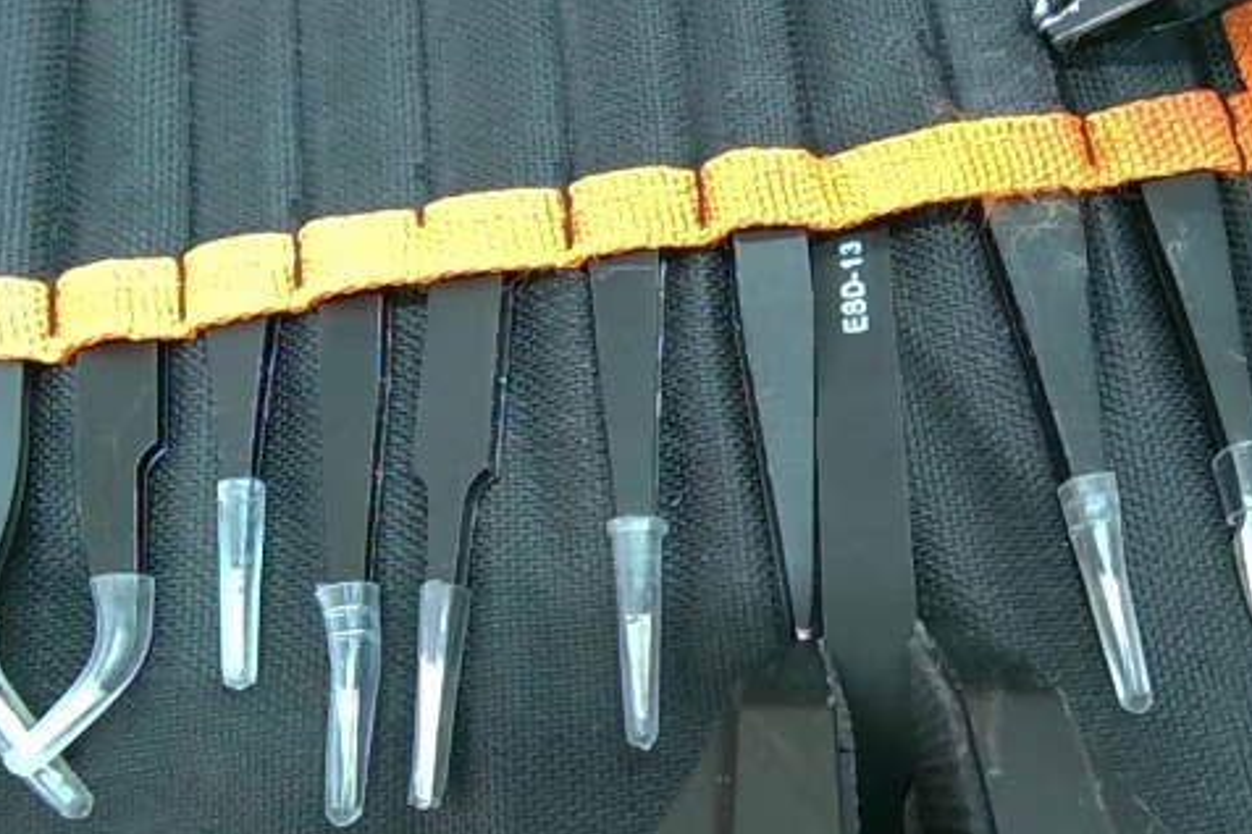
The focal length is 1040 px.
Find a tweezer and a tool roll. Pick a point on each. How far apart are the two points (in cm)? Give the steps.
Tweezer: pixel (465, 329), depth: about 12.0 cm
Tool roll: pixel (203, 132), depth: about 13.1 cm
Offset in the image plane: about 4.7 cm
Depth offset = 13.1 - 12.0 = 1.1 cm
Distance = sqrt(offset in the image plane^2 + depth offset^2) = sqrt(4.7^2 + 1.1^2) = 4.8 cm
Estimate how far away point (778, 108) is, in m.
0.124
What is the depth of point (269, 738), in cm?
11.1
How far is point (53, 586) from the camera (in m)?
0.116
